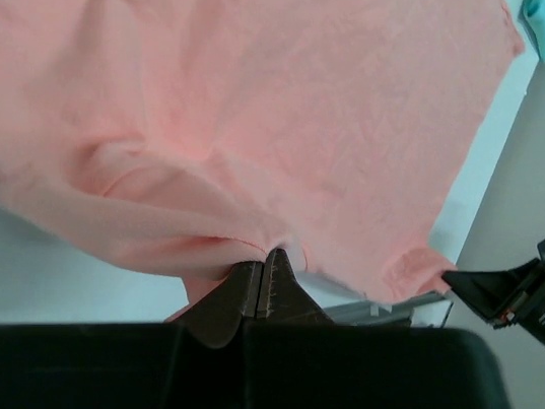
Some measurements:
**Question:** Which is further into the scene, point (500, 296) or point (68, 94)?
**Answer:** point (500, 296)

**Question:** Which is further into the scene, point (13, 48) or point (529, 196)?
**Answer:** point (529, 196)

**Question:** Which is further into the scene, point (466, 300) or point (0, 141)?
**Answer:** point (466, 300)

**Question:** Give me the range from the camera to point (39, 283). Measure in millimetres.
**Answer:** ~241 mm

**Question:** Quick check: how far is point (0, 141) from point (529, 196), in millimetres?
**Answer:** ~835 mm

